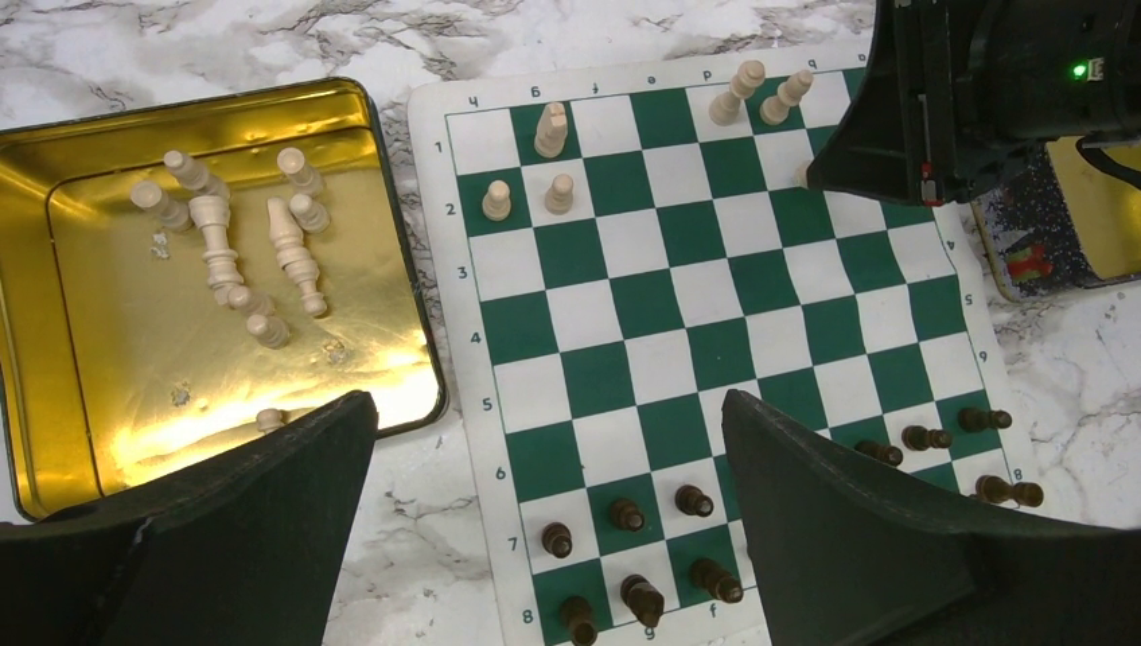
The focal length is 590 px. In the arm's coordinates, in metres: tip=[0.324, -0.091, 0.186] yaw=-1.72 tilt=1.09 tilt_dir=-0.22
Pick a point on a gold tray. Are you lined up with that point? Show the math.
Gold tray: pixel (140, 376)
Where the gripper would land, going straight down: (514, 431)
Gap right in the picture ~ -0.187 m
Gap up in the picture ~ 0.025 m
Picture right, in the arm's axes = (cos(yaw), sin(yaw)) = (cos(-1.72), sin(-1.72)) = (-0.149, -0.989)
Picture up, in the arm's axes = (-sin(yaw), cos(yaw)) = (0.989, -0.149)
Move = gap right * picture right + gap up * picture up = -0.187 * (-0.149, -0.989) + 0.025 * (0.989, -0.149) = (0.053, 0.181) m
Goal = tip + move = (0.324, -0.091) + (0.053, 0.181) = (0.377, 0.090) m
Length of the move = sqrt(0.053**2 + 0.181**2) = 0.189 m
Lined up (within 0.02 m)? 0.189 >= 0.02, so no
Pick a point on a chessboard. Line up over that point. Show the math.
Chessboard: pixel (711, 281)
Where the gripper would land, going straight down: (514, 431)
Gap right in the picture ~ 0.113 m
Gap up in the picture ~ 0.087 m
Picture right, in the arm's axes = (cos(yaw), sin(yaw)) = (cos(-1.72), sin(-1.72)) = (-0.149, -0.989)
Picture up, in the arm's axes = (-sin(yaw), cos(yaw)) = (0.989, -0.149)
Move = gap right * picture right + gap up * picture up = 0.113 * (-0.149, -0.989) + 0.087 * (0.989, -0.149) = (0.069, -0.125) m
Goal = tip + move = (0.324, -0.091) + (0.069, -0.125) = (0.393, -0.216) m
Length of the move = sqrt(0.069**2 + (-0.125)**2) = 0.143 m
Lined up already (within 0.02 m)? 0.143 >= 0.02, so no
